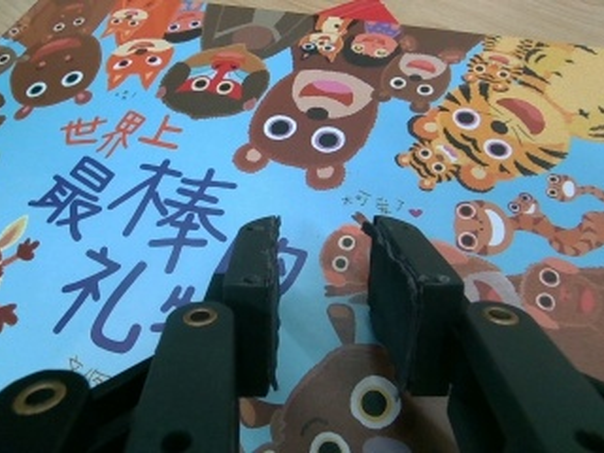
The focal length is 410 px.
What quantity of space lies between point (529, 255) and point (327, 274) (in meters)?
0.06

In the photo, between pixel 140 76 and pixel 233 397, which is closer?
pixel 233 397

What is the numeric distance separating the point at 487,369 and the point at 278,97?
12.1 centimetres

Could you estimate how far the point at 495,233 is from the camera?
0.381 feet

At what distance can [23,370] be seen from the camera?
0.11 m

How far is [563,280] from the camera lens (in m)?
0.11

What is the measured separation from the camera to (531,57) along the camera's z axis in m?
0.15

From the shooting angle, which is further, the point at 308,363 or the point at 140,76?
the point at 140,76

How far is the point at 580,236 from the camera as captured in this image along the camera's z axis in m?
0.11

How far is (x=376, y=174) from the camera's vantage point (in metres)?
0.13

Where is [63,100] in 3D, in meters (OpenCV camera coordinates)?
(-0.099, -0.052, 0.166)

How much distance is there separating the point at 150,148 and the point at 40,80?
74 millimetres

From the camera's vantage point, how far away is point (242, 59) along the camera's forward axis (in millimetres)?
166

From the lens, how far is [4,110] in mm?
167

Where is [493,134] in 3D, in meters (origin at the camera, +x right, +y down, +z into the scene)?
(0.061, -0.029, 0.133)

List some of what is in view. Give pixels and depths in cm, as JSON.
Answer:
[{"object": "animal cover", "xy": [127, 189], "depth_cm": 13.9}]

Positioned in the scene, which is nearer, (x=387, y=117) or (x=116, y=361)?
(x=116, y=361)

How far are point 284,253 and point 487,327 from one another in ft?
0.21
